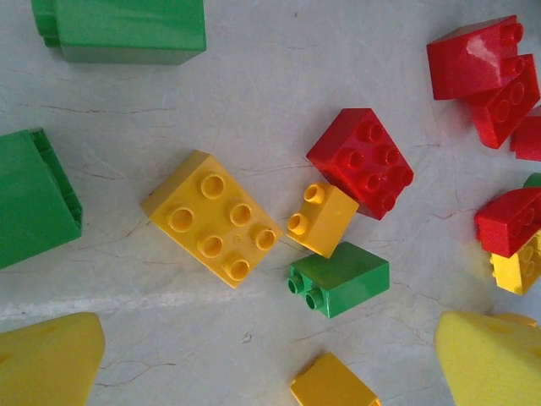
Q1. Test: the yellow brick seen at (x=199, y=206) width greater than 2 centimetres?
A1. Yes.

Q2. What length does the yellow brick seen at (x=199, y=206) have? Reply in plain English.
A2. Best guess, 5.0 centimetres.

Q3. In the actual world, the chunky green brick seen at (x=102, y=31) is how far from the yellow brick seen at (x=199, y=206)? Reply in plain English.
A3. 6.1 centimetres

Q4. Estimate how far from the lens the chunky green brick seen at (x=102, y=31) is. Reply in plain English.
A4. It's roughly 8.5 centimetres from the lens.

Q5. Tell me the distance between the camera and the yellow brick seen at (x=199, y=206). Reply in plain English.
A5. The yellow brick seen at (x=199, y=206) sits about 12.1 centimetres away.

